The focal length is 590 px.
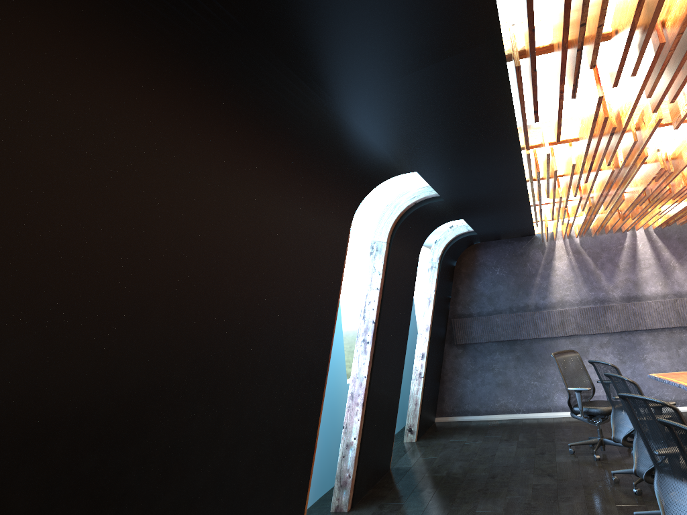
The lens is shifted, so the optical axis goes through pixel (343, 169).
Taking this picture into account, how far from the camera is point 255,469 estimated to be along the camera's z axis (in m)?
3.81

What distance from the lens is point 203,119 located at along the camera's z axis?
111 inches

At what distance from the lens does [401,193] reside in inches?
254

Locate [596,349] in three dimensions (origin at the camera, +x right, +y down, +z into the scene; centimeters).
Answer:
(426, 305, 993)

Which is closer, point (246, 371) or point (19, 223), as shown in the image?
point (19, 223)

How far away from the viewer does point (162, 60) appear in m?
2.38

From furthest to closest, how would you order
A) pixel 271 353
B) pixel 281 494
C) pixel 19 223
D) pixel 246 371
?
pixel 281 494 > pixel 271 353 > pixel 246 371 > pixel 19 223

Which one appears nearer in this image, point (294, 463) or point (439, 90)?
point (439, 90)

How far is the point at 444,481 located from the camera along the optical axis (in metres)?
6.70

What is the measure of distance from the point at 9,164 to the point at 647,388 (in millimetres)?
10389

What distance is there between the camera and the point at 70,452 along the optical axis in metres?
2.28

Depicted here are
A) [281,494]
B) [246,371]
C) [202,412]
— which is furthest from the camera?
[281,494]

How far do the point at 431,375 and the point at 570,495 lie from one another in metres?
3.99

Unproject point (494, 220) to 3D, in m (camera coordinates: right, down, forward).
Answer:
(2.10, 0.72, 8.22)

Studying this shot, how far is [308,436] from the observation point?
183 inches

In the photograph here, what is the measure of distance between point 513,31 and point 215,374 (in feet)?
7.80

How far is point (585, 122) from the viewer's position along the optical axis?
406 cm

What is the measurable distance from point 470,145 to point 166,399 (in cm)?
272

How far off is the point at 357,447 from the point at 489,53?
4695 millimetres

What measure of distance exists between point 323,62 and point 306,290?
2.08 m

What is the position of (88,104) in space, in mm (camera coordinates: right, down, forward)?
(-949, -242, 2187)

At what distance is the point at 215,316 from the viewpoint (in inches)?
125

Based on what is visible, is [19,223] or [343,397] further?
[343,397]
